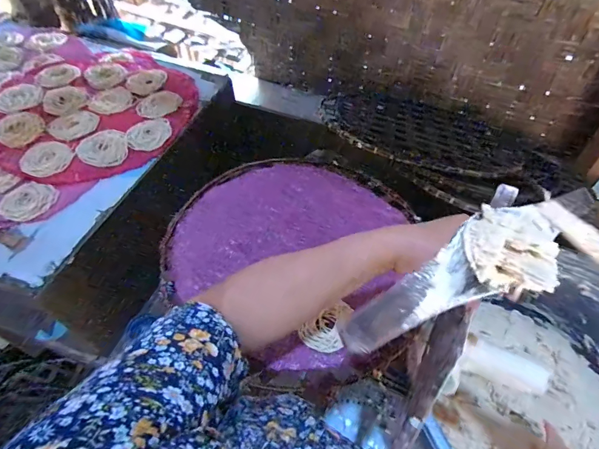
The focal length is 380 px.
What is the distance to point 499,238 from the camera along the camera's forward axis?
0.956 feet

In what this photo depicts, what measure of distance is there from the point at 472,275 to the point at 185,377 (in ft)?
0.74

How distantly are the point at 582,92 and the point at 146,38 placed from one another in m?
1.12

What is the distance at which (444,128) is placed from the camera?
880 mm

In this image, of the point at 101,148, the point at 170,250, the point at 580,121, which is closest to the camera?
the point at 170,250

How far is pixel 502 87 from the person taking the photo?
788 millimetres

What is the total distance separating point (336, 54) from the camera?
893 millimetres

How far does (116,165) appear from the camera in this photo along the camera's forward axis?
2.070 feet

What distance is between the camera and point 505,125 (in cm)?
83.5

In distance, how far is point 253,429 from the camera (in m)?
0.30

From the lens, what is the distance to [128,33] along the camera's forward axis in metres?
1.14

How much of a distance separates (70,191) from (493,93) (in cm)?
82.1

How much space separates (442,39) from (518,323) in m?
0.56

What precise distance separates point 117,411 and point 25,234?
17.04 inches

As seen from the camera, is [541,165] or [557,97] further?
[541,165]

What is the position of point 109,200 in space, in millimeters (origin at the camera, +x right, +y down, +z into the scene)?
(-284, -36, 584)

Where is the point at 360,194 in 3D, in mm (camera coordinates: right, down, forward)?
(104, -50, 646)

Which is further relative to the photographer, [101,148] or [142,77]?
[142,77]

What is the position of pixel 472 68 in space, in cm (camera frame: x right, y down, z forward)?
(35.6, -32.1, 77.8)

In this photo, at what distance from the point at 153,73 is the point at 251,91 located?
28.3cm

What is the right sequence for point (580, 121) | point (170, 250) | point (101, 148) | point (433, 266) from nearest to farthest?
point (433, 266), point (170, 250), point (101, 148), point (580, 121)

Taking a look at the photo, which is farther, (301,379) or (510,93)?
(510,93)

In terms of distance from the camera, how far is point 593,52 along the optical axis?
667mm
